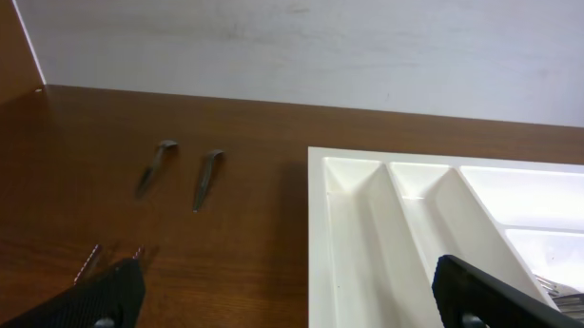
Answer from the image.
depth at the surface at column 412, row 251: 26 centimeters
the surface at column 184, row 279 distance from viewpoint: 27 centimeters
the surface at column 514, row 202 depth from viewpoint: 37 centimeters
